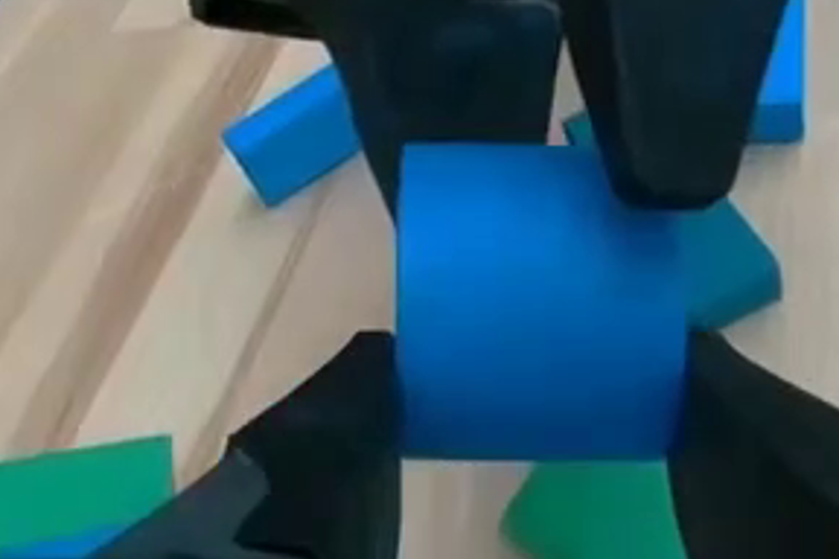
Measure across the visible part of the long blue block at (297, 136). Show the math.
Real span ≈ 2.7 cm
Opposite edges: (275, 101), (322, 175)
Apparent span = √((322 - 275)² + (175 - 101)²) = 88 px
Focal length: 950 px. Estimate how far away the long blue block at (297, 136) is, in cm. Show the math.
Depth = focal length · real span / apparent span = 950 · 2.7 / 88 = 29.1 cm
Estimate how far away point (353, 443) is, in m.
0.076
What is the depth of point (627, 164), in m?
0.088
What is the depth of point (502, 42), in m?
0.148
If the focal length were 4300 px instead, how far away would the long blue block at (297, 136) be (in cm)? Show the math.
Depth = focal length · real span / apparent span = 4300 · 2.7 / 88 = 131.9 cm
